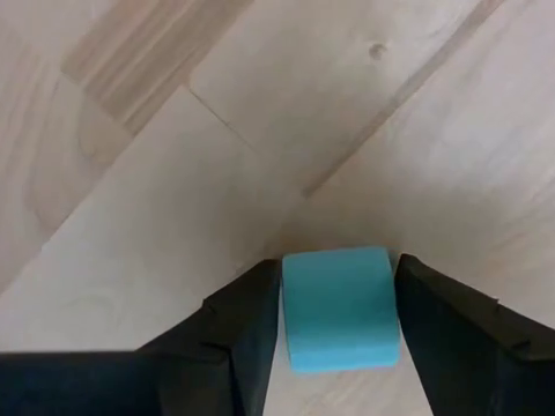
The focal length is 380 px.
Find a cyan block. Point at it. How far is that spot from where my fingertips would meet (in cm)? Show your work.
Where the fingertips would meet: pixel (340, 274), depth: about 10.9 cm
Cyan block: pixel (342, 334), depth: about 9.6 cm
Forward = object depth - fingertip depth = 9.6 - 10.9 = -1.3 cm
Right of the fingertips: about -0.1 cm
Down from the fingertips: about 1.3 cm
Straight-line distance = sqrt(forward^2 + right^2 + down^2) = sqrt((-1.3)^2 + (-0.1)^2 + 1.3^2) = 1.8 cm
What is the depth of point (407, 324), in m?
0.096
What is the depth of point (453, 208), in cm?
10.8
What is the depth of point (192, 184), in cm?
10.8
